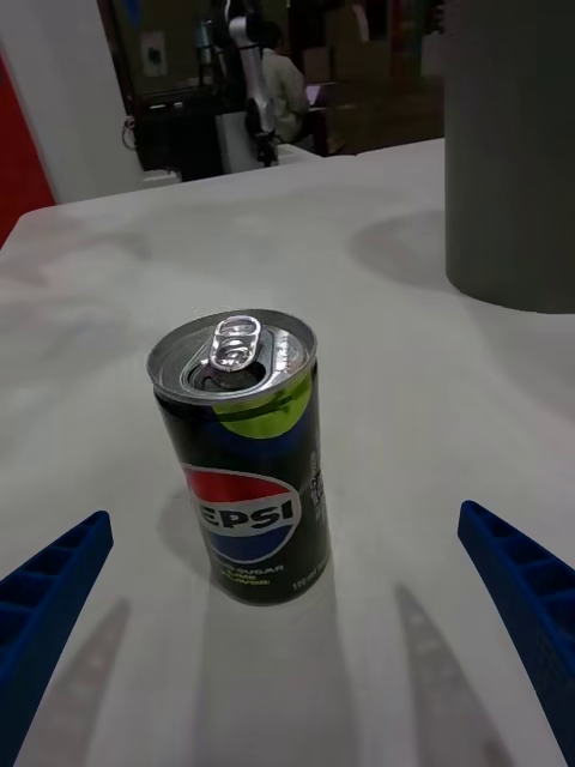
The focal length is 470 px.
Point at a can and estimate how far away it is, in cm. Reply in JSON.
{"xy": [242, 414], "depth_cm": 12.5}
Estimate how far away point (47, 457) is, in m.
0.27
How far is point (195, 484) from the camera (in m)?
0.15
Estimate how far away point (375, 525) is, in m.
0.21
